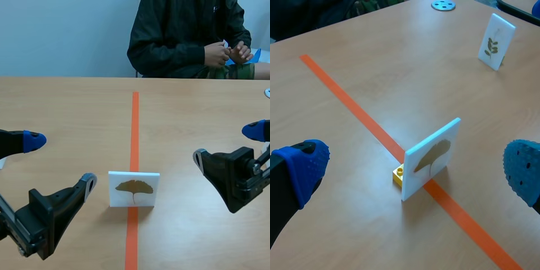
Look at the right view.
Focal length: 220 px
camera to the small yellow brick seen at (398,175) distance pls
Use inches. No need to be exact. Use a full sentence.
The small yellow brick seen at (398,175) has a depth from the camera of 12 inches.

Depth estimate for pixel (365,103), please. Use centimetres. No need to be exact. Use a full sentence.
The range from the camera to pixel (365,103) is 41 centimetres.

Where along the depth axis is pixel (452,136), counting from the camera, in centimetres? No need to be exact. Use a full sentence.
Seen from the camera, pixel (452,136) lies at a depth of 28 centimetres.

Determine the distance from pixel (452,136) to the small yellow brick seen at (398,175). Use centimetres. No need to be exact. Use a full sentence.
Measured point to point, pixel (452,136) and the small yellow brick seen at (398,175) are 9 centimetres apart.

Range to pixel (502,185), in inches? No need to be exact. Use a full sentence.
Pixel (502,185) is at a depth of 12 inches.

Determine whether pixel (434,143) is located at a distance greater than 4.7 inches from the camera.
yes

